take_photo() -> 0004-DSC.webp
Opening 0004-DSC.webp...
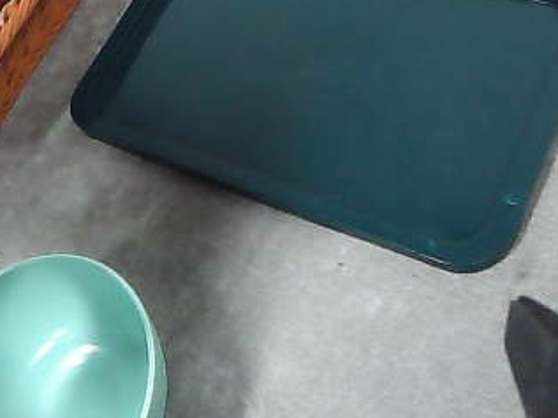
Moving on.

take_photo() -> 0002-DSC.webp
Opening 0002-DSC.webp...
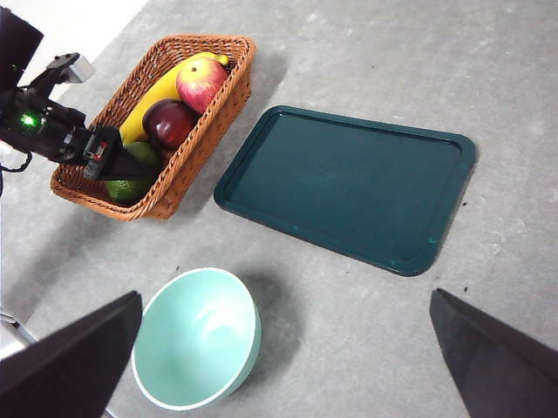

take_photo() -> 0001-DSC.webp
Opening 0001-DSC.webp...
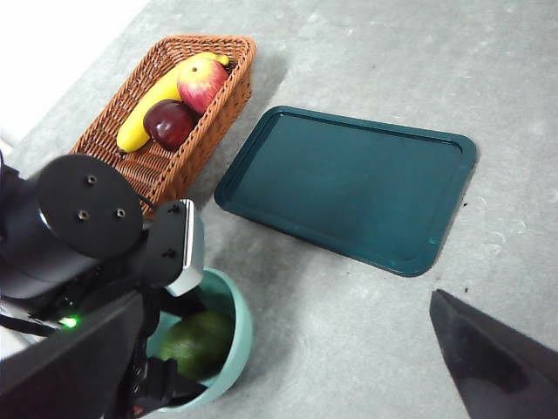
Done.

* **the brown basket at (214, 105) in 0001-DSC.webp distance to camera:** 0.480 meters
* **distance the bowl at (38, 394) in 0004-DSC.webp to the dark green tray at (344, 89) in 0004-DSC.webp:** 0.220 meters
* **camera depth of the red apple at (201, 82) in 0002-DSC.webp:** 0.499 meters
